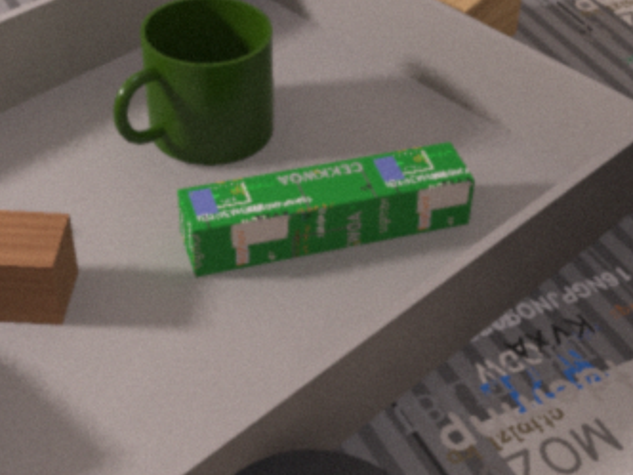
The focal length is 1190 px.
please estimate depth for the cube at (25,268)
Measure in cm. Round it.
70 centimeters.

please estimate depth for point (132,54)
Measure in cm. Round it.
96 centimeters.

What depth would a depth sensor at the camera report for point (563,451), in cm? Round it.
67 centimeters.

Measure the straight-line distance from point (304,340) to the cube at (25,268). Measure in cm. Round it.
17 centimeters.

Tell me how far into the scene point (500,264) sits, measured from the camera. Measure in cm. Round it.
71 centimeters.

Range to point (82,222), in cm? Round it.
80 centimeters.

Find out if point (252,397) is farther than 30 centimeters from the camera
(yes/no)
Yes.

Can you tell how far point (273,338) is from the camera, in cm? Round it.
73 centimeters.

